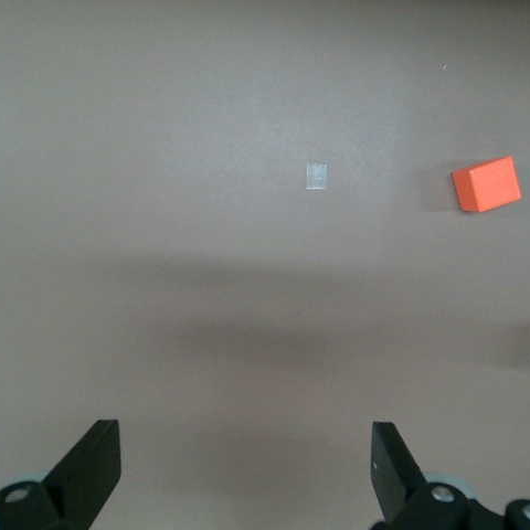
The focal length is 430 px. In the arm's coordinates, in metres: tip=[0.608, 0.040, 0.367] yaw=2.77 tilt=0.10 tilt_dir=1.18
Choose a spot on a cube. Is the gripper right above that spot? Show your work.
Cube: pixel (485, 184)
Where the gripper would land: (266, 262)
Offset right in the picture ≈ 0.245 m
Offset up in the picture ≈ 0.091 m
Picture right, in the arm's axes = (cos(yaw), sin(yaw)) = (cos(2.77), sin(2.77)) = (-0.932, 0.363)
Picture up, in the arm's axes = (-sin(yaw), cos(yaw)) = (-0.363, -0.932)
Move = offset right * picture right + offset up * picture up = 0.245 * (-0.932, 0.363) + 0.091 * (-0.363, -0.932) = (-0.261, 0.004) m
New position = tip + move = (0.608, 0.040) + (-0.261, 0.004) = (0.347, 0.044) m
Distance to move = sqrt((-0.261)^2 + 0.004^2) = 0.261 m
Lined up (within 0.02 m)? 0.261 >= 0.02, so no
